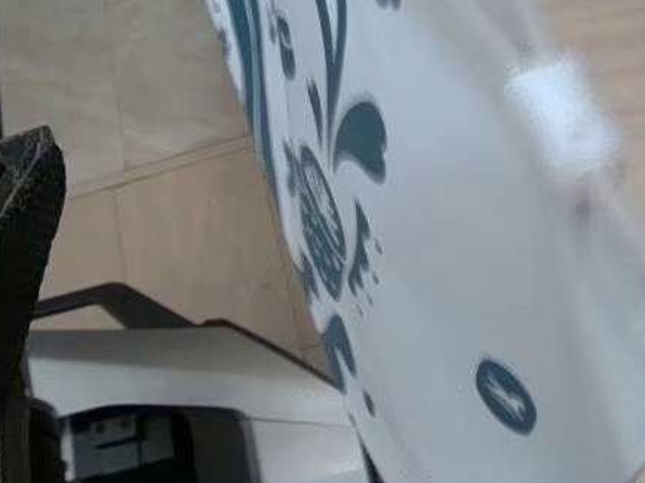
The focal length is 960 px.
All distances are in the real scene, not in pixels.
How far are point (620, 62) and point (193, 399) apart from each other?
62.5 centimetres

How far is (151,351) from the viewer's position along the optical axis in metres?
0.908

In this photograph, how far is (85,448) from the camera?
91.5cm

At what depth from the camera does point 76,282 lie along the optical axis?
50.67 inches

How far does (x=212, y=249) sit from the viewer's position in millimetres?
1260

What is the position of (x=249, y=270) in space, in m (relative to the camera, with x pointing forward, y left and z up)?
(1.233, 0.093, -0.036)

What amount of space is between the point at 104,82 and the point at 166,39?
0.374 feet

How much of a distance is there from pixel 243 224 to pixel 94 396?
1.367 feet

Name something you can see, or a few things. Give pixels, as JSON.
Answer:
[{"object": "white zip slider", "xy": [565, 105]}]

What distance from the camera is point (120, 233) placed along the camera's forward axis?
1.305 m

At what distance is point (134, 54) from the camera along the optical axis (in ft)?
4.756

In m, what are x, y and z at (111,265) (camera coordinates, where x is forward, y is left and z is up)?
(1.285, 0.281, -0.032)

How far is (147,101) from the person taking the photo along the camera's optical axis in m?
1.400

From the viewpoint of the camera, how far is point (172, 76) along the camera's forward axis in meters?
1.408
